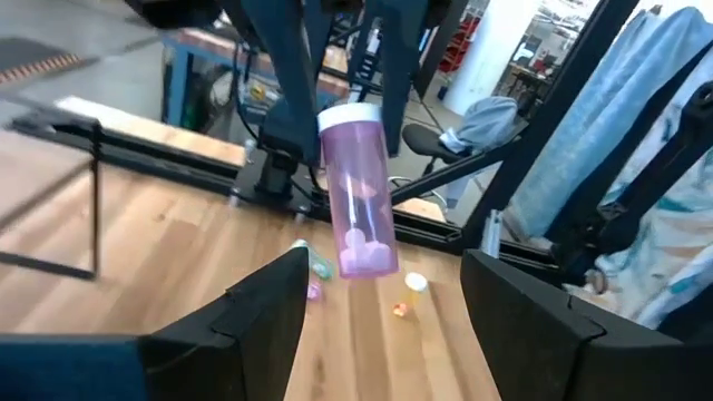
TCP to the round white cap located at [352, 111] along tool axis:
5.0 cm
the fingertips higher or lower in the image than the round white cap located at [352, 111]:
lower
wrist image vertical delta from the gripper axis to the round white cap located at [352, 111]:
up 4.1 cm
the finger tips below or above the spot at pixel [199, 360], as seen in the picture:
above
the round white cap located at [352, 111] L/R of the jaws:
left
